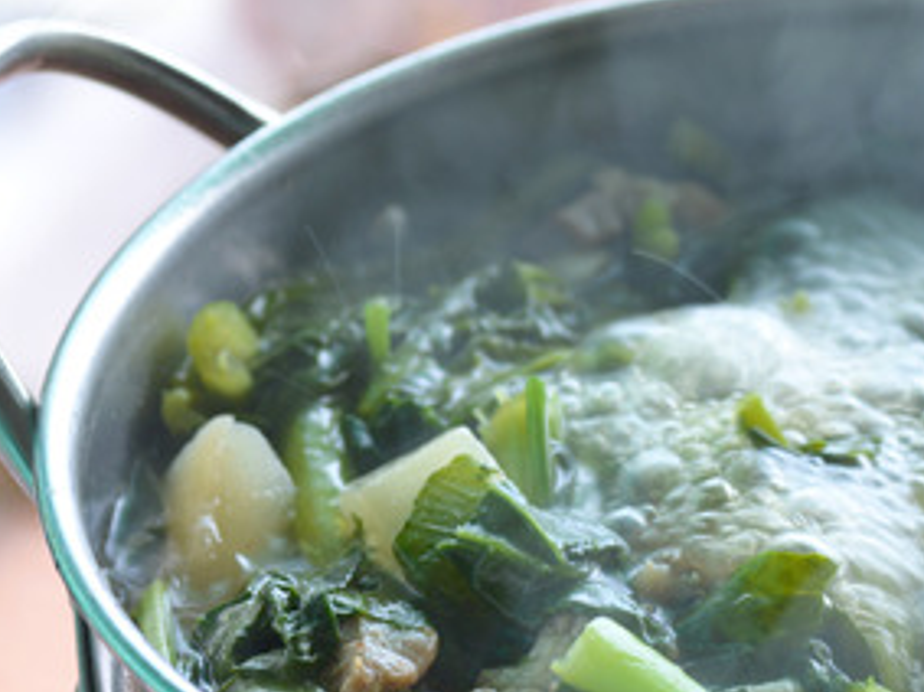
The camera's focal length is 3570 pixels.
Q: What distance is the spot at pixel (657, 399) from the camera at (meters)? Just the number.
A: 0.612
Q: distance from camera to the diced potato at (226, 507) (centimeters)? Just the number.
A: 58.6
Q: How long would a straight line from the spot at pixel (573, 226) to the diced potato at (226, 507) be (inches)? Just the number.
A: 4.1
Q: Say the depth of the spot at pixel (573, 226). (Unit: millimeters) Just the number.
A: 661
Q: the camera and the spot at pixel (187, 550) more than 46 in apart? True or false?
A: False.
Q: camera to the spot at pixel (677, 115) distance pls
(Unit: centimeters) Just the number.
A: 66.6
